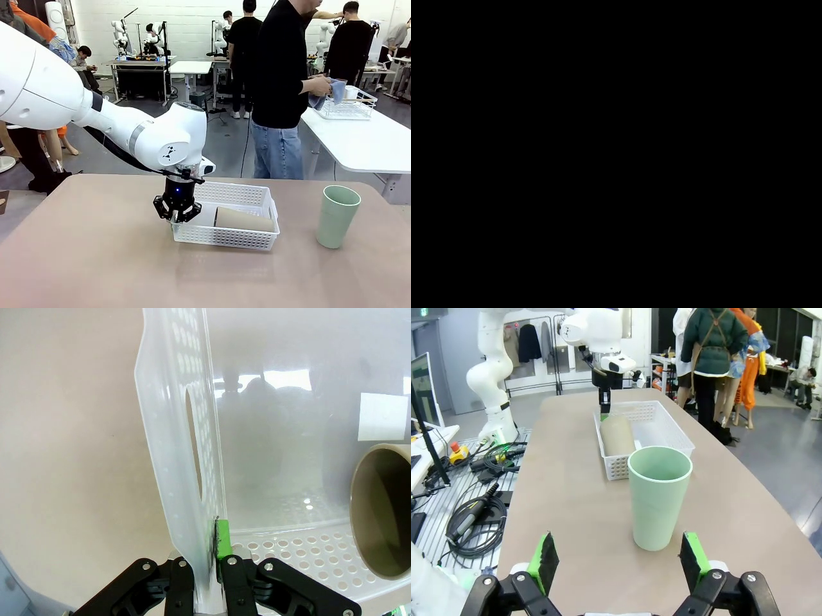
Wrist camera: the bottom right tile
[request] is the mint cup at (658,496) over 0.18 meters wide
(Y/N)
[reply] N.
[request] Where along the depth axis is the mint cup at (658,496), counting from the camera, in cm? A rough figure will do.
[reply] Around 29 centimeters.
